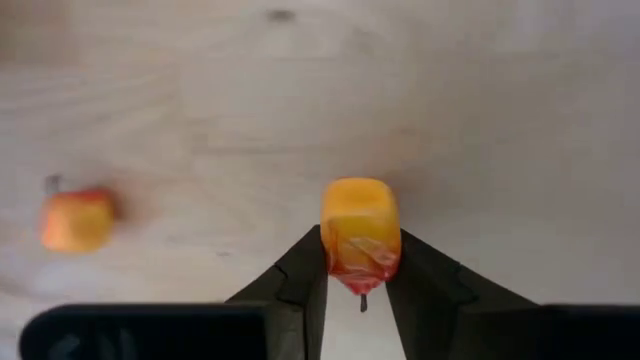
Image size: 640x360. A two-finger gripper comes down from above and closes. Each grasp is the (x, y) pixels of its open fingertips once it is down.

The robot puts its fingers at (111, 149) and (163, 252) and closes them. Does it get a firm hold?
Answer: No

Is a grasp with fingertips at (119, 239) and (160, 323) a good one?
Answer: No

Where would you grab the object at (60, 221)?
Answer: [[69, 163], [127, 255]]

